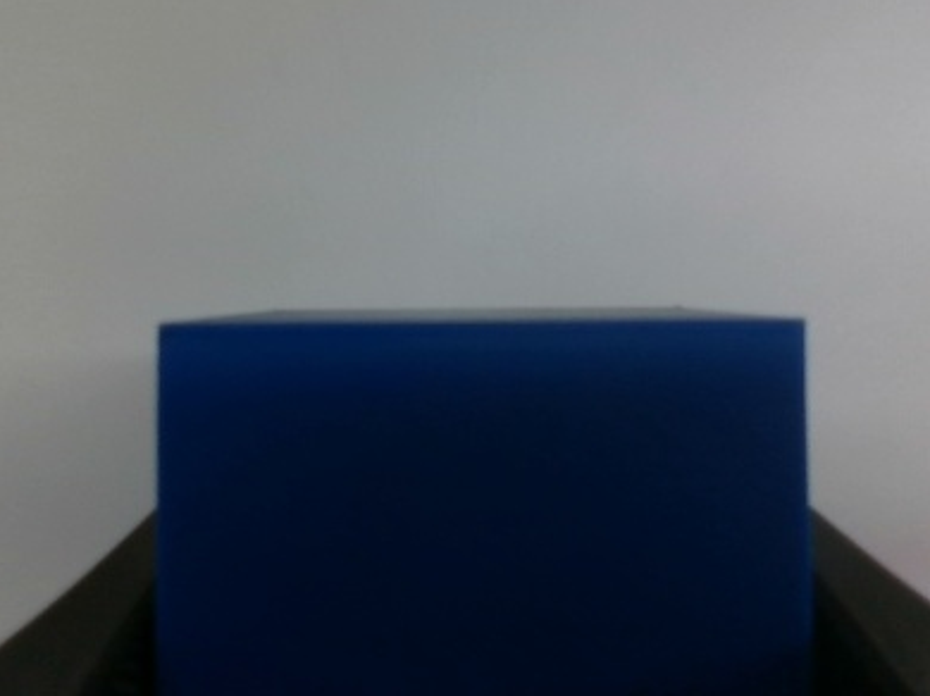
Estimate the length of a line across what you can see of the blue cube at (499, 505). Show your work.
True span ~ 5.2 cm
Endpoints: (158, 505), (807, 505)
Apparent span = 807 - 158 = 649 px
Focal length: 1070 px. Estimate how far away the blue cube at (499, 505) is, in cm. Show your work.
Depth = focal length * true span / apparent span = 1070 * 5.2 / 649 = 8.6 cm
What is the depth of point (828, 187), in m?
0.184
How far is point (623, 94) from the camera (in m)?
0.183
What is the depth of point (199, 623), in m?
0.085
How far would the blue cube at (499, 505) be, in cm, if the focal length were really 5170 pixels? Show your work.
Depth = focal length * true span / apparent span = 5170 * 5.2 / 649 = 41.4 cm
